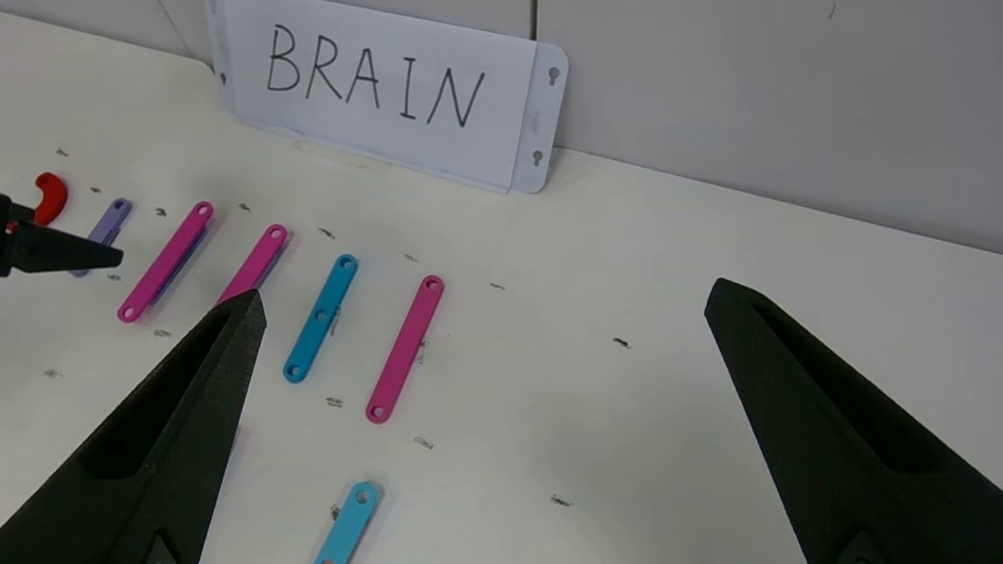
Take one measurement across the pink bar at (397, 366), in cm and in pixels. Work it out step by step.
Real span ≈ 12.9 cm
Opposite edges: (373, 423), (437, 277)
Apparent span = √((437 − 373)² + (423 − 277)²) = 159 px
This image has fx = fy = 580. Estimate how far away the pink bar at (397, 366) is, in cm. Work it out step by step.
Distance from the camera = focal length × real span ÷ apparent span = 580 × 12.9 ÷ 159 = 47.1 cm
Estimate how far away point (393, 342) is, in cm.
46.0
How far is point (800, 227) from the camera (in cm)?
45.8
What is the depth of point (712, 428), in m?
0.401
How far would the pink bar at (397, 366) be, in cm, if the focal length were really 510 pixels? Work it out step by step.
Distance from the camera = focal length × real span ÷ apparent span = 510 × 12.9 ÷ 159 = 41.4 cm
